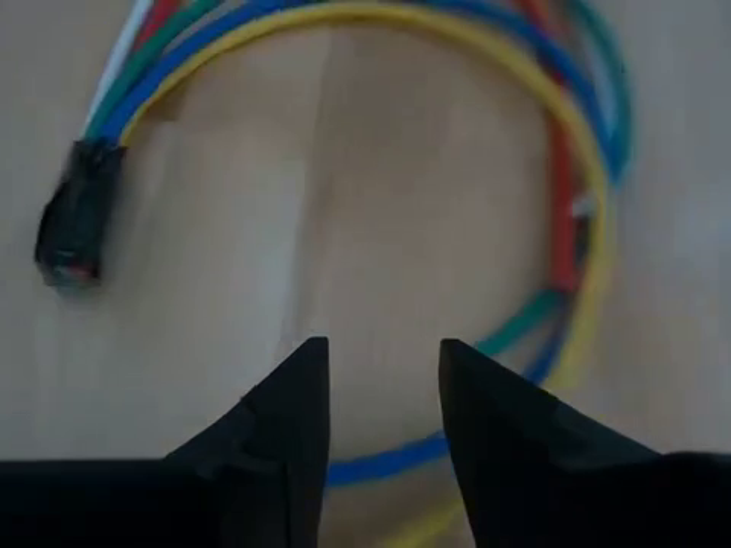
Under 200 millimetres from the camera, the point at (105,399)? -> yep
Is the point at (352,28) at a shallower depth than the point at (454,395)? -> nope
What is the range offset of the point at (651,253) behind the point at (15,352) (millimetres)? Just the number. -> 46
I want the one farther from the camera, the point at (664,151) or the point at (623,425). -> point at (664,151)
